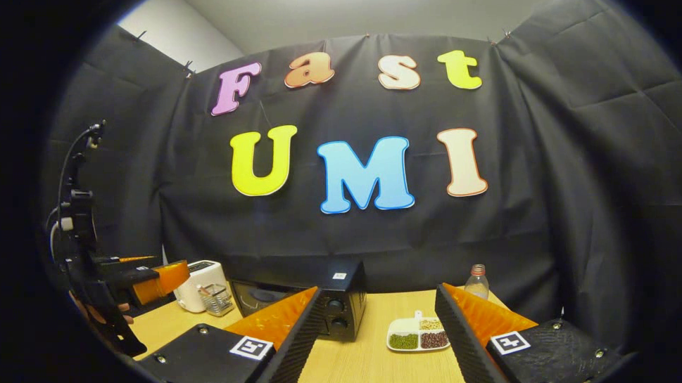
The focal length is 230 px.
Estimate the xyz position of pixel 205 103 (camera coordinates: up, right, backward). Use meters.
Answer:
(0.521, -0.743, -0.962)

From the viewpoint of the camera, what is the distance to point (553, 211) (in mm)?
559

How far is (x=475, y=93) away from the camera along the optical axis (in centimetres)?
75.6

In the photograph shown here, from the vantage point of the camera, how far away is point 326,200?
82.9 cm

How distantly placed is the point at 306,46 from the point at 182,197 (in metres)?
1.043

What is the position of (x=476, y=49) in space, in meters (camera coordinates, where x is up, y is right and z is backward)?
(0.847, 0.653, -0.782)

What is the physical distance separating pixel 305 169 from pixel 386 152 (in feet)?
1.027

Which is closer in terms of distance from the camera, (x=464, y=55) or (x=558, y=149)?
(x=558, y=149)

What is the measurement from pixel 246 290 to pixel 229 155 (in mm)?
668

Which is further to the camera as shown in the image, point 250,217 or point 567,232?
point 250,217

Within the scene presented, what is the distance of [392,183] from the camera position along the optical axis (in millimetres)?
785

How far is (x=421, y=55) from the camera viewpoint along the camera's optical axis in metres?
0.829

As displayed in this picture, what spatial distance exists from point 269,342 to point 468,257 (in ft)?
2.654

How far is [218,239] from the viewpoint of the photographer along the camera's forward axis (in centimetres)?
88.5

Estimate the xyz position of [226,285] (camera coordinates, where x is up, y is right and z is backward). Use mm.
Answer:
(-387, -440, -701)

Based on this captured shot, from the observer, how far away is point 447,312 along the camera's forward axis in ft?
0.336

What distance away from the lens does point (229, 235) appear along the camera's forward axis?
2.897 feet

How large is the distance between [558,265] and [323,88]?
128.4 cm

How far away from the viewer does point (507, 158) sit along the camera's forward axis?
693 millimetres

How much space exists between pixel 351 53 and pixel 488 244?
1112 millimetres

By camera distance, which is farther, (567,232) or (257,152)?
(257,152)
